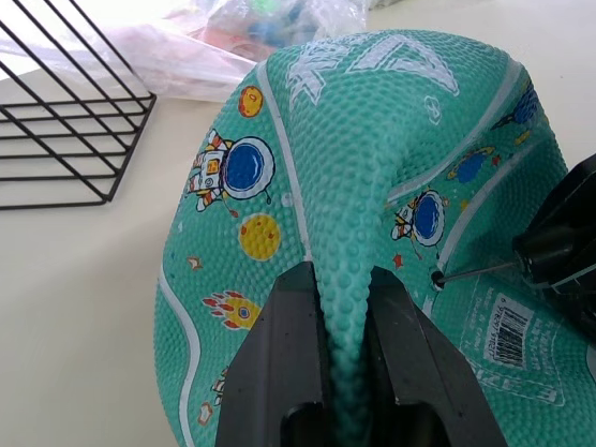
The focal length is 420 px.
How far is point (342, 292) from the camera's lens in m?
0.069

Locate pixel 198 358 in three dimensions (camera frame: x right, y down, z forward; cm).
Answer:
(-3.1, 4.2, 13.1)

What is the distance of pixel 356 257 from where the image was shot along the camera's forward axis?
0.071m

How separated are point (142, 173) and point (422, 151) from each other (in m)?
0.269

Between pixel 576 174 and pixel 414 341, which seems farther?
pixel 576 174

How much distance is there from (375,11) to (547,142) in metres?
0.427

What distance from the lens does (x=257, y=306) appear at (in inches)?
4.71

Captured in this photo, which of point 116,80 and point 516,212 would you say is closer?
point 516,212

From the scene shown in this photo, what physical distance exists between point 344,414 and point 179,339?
3.35 inches

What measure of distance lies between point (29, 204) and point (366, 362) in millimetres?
311

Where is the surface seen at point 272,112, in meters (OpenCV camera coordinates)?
(-0.007, -0.031, 0.117)

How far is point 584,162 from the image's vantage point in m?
0.131

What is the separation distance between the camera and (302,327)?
64mm

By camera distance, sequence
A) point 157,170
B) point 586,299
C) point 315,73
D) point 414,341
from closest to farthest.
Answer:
point 414,341
point 315,73
point 586,299
point 157,170

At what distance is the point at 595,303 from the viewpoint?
5.74 inches

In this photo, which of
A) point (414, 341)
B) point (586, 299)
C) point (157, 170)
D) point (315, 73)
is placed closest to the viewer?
point (414, 341)

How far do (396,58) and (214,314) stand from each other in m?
0.088

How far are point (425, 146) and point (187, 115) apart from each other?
31.6 centimetres

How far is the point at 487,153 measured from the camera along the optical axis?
0.151 meters

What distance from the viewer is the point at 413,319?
0.068m

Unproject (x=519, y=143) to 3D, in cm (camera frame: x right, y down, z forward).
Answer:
(7.9, -2.8, 15.1)

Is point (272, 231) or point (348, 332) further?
point (272, 231)

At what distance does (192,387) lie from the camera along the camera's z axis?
12.9 cm
